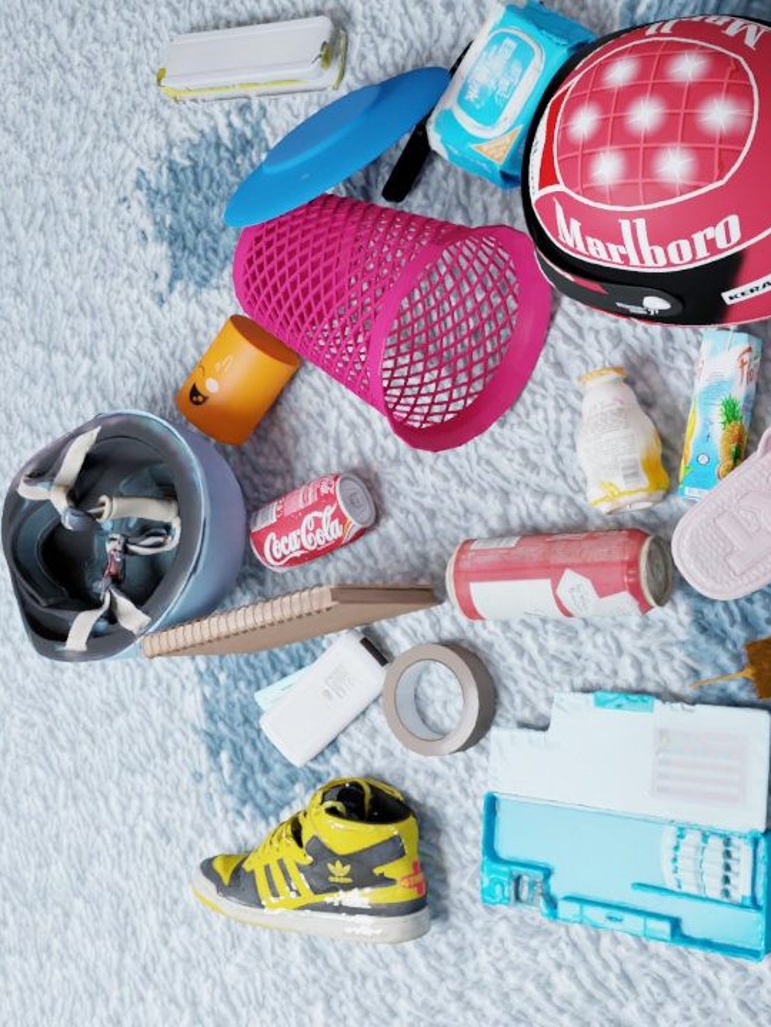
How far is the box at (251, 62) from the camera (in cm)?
125.8
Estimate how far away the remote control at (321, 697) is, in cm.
116.3
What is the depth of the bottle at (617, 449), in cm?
99.9
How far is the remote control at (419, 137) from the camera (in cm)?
113.1
